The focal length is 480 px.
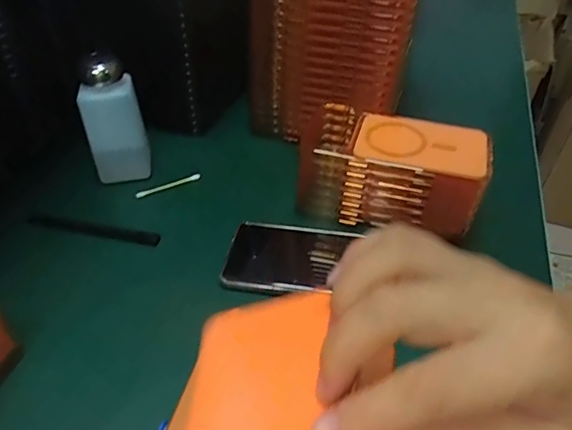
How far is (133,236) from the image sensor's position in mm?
452

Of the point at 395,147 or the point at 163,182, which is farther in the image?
the point at 163,182

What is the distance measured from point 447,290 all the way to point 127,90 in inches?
15.59

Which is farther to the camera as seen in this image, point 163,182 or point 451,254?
point 163,182

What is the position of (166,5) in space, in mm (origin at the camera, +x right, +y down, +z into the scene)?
(-121, -212, 486)

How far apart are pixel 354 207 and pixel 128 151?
0.242 meters

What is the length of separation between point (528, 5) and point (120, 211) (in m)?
1.927

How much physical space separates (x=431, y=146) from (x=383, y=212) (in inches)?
2.81

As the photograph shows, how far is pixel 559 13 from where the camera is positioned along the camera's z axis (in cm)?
188.1

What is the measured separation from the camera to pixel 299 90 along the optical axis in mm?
528

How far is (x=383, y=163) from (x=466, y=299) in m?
0.254

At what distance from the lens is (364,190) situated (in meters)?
0.429

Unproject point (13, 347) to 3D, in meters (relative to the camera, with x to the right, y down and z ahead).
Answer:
(-0.196, 0.096, 0.345)

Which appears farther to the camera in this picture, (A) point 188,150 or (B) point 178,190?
(A) point 188,150

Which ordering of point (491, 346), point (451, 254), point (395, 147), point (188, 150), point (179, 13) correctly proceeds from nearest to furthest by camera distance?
point (491, 346), point (451, 254), point (395, 147), point (179, 13), point (188, 150)

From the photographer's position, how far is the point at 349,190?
0.435 metres

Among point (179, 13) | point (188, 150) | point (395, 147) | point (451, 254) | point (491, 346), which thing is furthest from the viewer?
point (188, 150)

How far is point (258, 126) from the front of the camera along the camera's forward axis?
57.0 centimetres

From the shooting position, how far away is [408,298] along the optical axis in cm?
16.8

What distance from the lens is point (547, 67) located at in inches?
58.20

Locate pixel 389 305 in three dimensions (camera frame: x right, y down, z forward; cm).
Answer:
(3.6, 3.1, 16.7)

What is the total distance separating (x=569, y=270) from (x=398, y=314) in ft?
4.882
